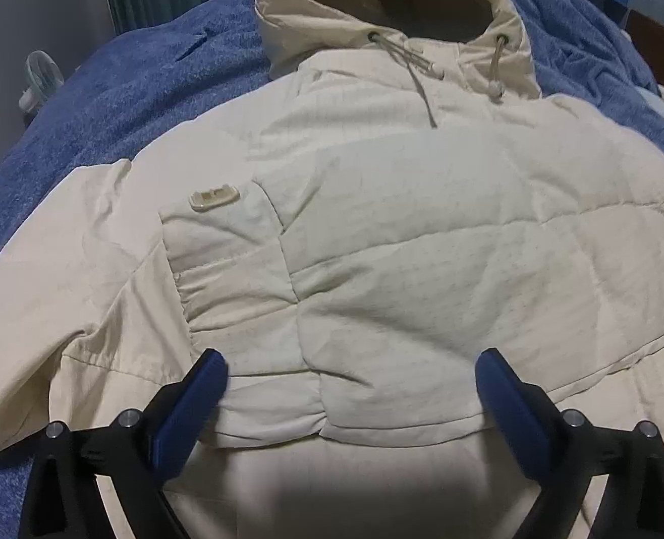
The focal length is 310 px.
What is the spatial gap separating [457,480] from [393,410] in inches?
1.53

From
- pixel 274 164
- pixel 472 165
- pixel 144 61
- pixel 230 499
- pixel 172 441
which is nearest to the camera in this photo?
pixel 172 441

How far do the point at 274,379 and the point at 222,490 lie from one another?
5.1 cm

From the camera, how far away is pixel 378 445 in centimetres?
10.0

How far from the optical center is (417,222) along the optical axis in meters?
0.123

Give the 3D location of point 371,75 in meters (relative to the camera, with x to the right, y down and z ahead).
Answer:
(0.030, -0.161, 0.222)

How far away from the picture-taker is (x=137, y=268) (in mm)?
133

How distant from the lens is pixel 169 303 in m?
0.131

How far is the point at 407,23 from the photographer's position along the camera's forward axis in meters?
0.271

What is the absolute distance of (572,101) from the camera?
229 mm

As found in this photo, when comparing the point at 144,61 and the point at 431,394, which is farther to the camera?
the point at 144,61

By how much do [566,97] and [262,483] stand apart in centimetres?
41.7

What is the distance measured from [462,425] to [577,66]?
2.189 feet

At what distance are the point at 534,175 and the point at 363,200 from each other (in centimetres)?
10.4

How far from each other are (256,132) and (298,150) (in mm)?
39

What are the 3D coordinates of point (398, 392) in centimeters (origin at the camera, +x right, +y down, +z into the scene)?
(2.3, 4.3, 10.1)

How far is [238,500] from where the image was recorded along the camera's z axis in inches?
3.46

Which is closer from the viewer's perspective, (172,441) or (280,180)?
(172,441)

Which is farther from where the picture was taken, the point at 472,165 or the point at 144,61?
the point at 144,61

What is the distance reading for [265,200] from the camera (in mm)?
130

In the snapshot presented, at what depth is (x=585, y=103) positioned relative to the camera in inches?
9.37

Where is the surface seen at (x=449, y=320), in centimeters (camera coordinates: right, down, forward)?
(4.3, 1.9, 10.8)

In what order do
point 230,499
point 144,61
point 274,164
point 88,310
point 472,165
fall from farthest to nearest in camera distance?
point 144,61, point 274,164, point 472,165, point 88,310, point 230,499
